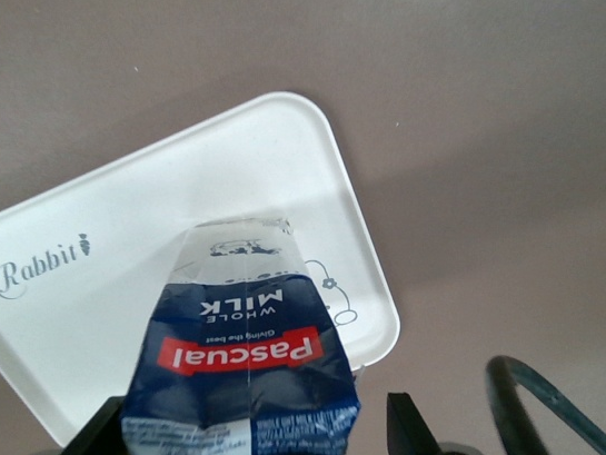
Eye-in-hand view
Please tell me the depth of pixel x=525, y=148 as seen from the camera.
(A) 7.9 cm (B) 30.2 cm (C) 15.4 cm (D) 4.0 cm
(B) 30.2 cm
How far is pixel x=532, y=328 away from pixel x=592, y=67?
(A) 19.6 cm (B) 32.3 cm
(A) 19.6 cm
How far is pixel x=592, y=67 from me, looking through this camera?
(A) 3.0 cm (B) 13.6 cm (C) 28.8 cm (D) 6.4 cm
(C) 28.8 cm
